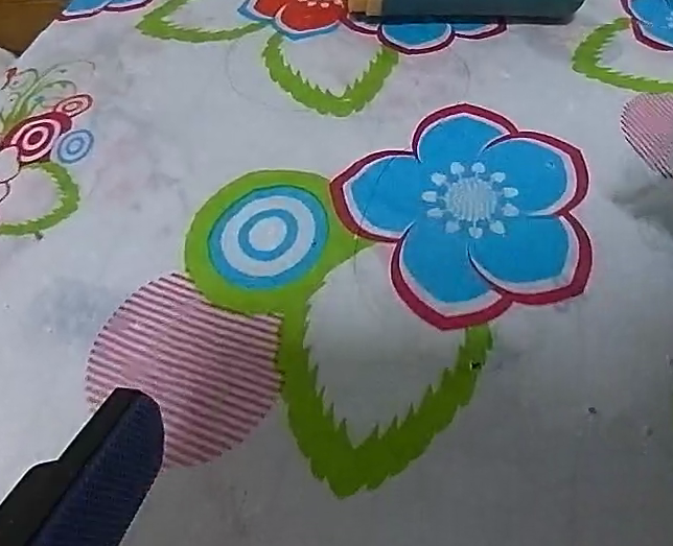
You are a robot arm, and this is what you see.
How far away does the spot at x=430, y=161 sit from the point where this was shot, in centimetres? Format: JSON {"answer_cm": 22.0}
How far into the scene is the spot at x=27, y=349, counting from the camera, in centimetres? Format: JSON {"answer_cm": 17.9}
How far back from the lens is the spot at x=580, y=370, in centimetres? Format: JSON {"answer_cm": 16.8}
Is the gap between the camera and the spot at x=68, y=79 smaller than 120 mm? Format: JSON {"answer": false}
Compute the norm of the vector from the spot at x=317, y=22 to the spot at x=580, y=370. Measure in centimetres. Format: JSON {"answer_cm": 19.4}
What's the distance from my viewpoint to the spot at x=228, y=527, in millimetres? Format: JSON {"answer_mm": 148}
